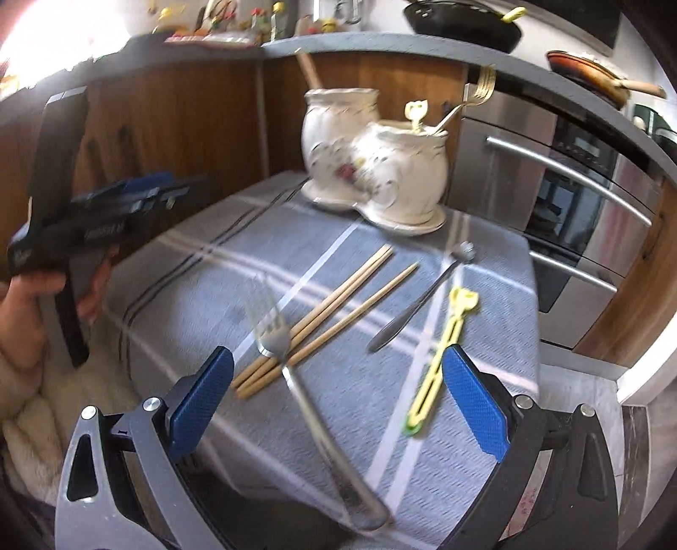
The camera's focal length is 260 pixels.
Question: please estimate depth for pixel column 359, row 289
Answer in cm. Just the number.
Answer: 22.0

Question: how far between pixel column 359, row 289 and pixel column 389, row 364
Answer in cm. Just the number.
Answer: 7.6

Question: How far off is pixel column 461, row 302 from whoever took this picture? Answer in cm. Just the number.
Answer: 20.1

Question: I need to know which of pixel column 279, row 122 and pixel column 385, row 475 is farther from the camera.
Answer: pixel column 279, row 122

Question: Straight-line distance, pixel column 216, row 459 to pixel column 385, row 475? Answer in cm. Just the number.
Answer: 9.4

